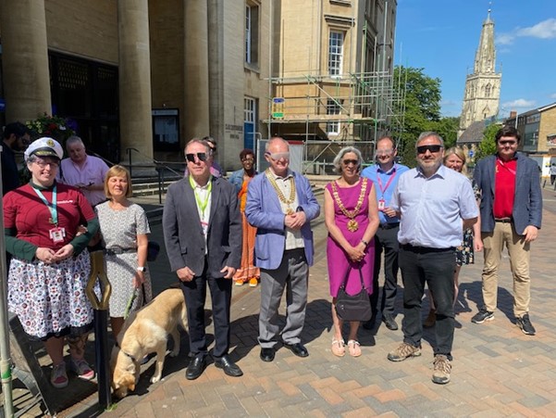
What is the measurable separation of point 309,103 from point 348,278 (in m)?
21.2

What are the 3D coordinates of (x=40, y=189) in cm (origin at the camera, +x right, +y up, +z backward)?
(-171, 14, -287)

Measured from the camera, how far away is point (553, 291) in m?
5.73

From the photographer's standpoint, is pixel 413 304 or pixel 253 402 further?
pixel 413 304

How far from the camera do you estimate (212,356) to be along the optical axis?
369 cm

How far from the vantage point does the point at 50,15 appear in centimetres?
1382

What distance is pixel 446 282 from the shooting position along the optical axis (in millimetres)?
3412

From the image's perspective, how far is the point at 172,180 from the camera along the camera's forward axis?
14.6 m

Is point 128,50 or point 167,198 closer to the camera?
point 167,198

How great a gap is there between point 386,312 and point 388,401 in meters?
1.46

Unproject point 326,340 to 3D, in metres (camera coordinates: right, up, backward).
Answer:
(0.50, -1.36, -4.14)

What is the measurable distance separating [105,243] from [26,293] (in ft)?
2.27

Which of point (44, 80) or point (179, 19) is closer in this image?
point (44, 80)

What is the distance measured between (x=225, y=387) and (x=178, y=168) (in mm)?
15426

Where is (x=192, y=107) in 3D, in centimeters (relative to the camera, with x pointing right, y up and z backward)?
(-360, 426, -1693)

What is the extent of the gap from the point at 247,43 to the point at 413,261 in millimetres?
20600

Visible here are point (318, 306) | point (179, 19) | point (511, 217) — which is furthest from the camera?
point (179, 19)

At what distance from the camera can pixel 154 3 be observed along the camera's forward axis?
18009 mm

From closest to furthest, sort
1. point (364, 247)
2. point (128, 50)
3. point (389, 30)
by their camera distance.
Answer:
point (364, 247) < point (128, 50) < point (389, 30)

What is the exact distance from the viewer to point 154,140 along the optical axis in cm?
1899

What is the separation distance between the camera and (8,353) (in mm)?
2416

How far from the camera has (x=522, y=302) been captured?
4.39 m

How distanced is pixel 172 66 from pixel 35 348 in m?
16.6
